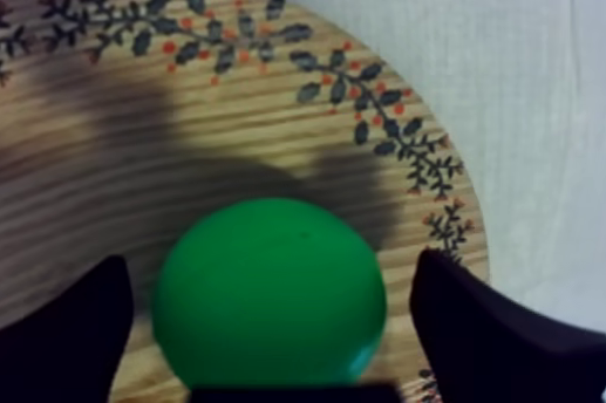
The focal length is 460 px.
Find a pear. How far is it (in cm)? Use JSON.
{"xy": [270, 292], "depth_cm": 10.7}
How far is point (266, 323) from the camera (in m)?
0.11
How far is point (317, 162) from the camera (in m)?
0.16
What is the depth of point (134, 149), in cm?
14.7
